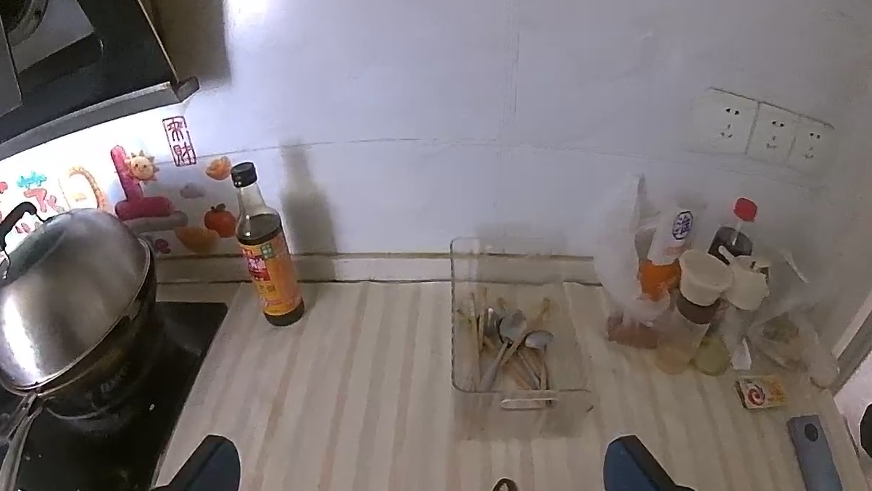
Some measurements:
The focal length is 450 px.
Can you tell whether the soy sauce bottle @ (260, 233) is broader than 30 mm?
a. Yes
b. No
a
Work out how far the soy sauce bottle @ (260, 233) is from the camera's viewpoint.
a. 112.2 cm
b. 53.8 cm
b
